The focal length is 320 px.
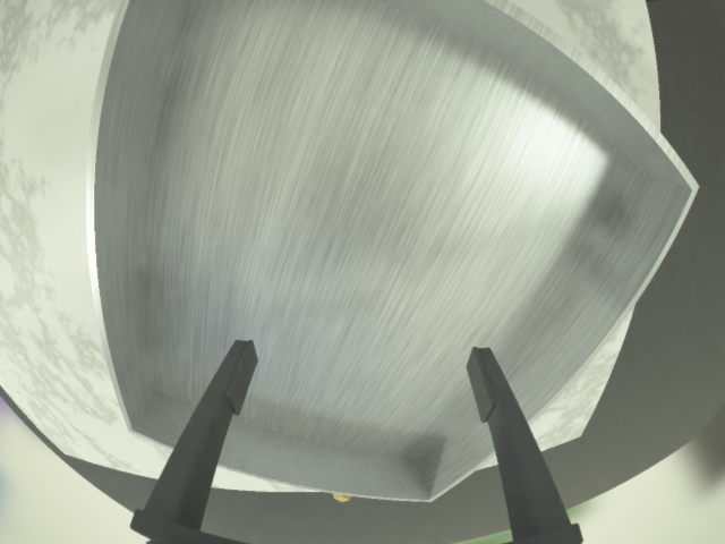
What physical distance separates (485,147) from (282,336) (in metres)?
0.132

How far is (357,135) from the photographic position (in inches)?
4.45

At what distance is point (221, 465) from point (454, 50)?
25.5 centimetres

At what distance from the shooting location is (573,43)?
0.299 ft

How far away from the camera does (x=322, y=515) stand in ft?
6.710

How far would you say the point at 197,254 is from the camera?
0.446 feet

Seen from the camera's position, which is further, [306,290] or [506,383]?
[306,290]

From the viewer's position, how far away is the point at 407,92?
0.105m

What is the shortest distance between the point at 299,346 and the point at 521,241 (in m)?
0.124

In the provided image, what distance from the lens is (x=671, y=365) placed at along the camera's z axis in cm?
132.6

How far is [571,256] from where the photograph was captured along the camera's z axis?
13.9cm

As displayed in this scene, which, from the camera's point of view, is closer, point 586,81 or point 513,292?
point 586,81

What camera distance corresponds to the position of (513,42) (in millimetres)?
76

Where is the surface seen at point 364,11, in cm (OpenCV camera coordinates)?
(0.1, -9.5, 8.9)

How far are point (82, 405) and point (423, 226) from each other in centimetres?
36.6

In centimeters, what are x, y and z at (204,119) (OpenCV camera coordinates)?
(-6.4, -6.1, 10.7)

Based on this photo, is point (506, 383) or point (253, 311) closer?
point (506, 383)

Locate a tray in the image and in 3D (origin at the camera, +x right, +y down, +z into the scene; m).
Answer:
[363, 226], at (0.000, -0.019, 0.131)
